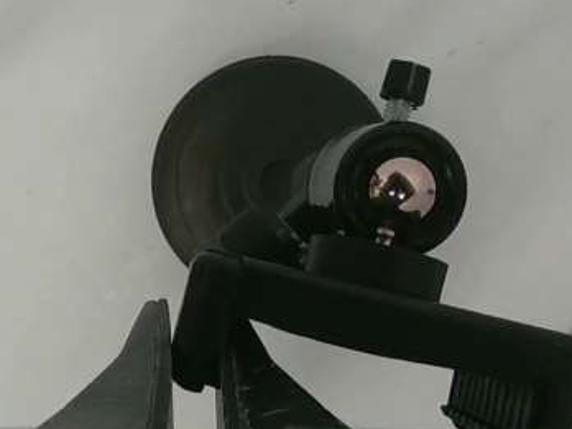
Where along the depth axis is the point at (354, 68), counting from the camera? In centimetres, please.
31.5cm, roughly.
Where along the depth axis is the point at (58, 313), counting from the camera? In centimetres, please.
30.8cm, roughly.
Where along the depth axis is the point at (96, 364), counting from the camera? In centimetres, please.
30.8cm, roughly.
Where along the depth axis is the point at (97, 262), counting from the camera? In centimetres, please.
30.9cm, roughly.
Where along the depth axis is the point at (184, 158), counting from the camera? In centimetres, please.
29.9cm, roughly.
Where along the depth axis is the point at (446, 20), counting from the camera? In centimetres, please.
31.7cm, roughly.
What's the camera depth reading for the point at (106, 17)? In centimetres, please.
31.3cm from the camera.
